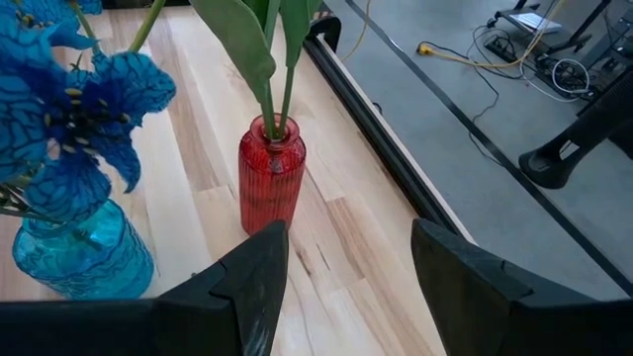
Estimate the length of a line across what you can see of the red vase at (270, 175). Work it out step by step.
True size ≈ 5.1 cm
Edge pixels: (238, 175), (303, 175)
Size in pixels = 303 - 238 = 65 px
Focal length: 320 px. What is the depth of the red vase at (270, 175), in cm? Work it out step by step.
Distance = focal length · true size / size in pixels = 320 · 5.1 / 65 = 25.1 cm
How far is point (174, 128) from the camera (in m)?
0.38
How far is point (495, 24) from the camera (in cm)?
293.9
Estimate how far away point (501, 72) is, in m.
2.46
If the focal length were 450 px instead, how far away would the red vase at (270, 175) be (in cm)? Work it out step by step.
Distance = focal length · true size / size in pixels = 450 · 5.1 / 65 = 35.3 cm
